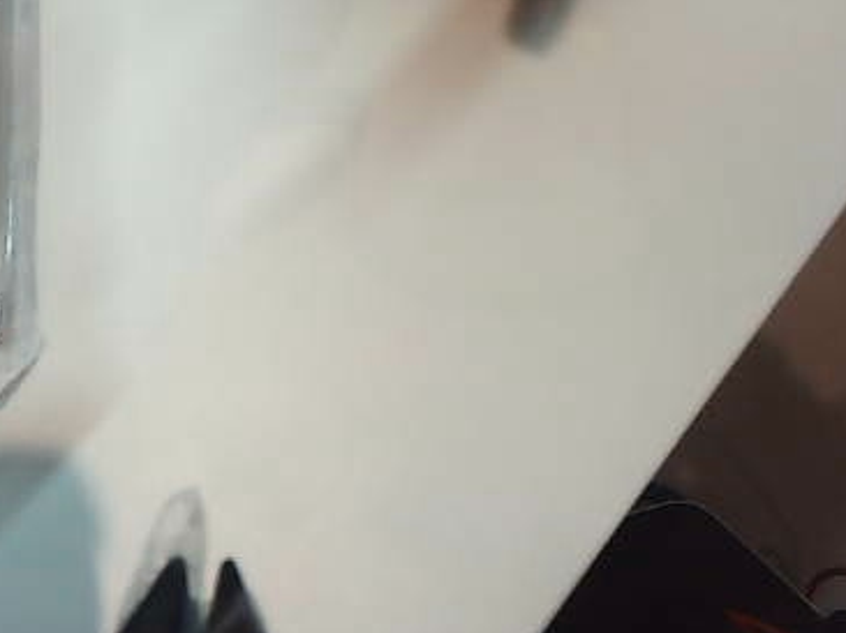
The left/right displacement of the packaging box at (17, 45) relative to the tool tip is 6.1 centimeters left.
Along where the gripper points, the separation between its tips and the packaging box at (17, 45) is 17.6 centimeters.
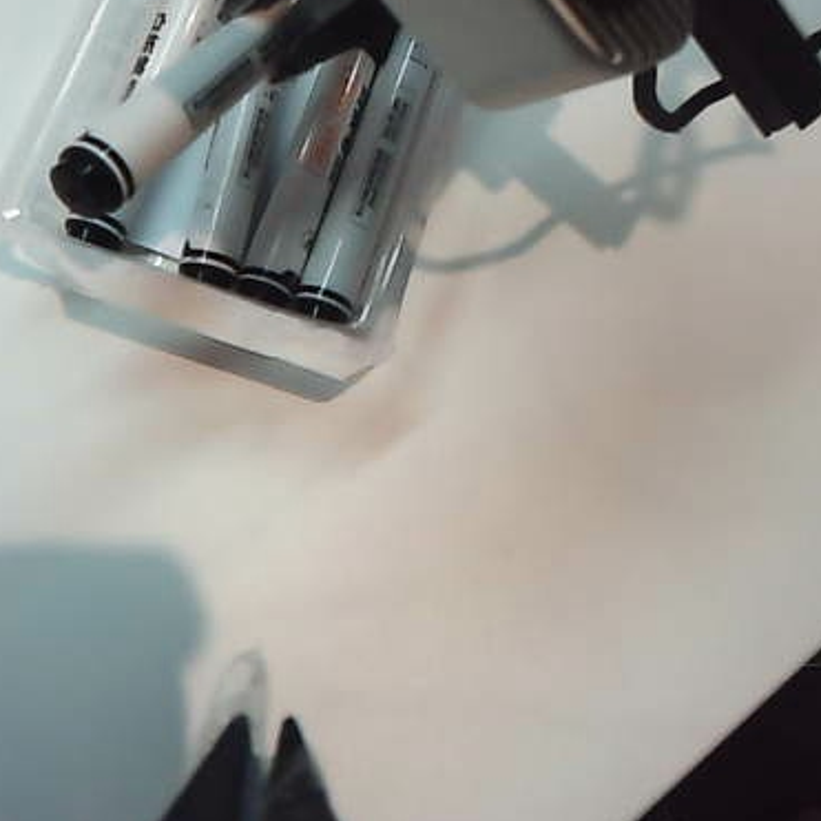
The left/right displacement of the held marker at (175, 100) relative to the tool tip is 2.9 centimeters left.
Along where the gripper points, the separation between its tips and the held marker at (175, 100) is 13.8 centimeters.
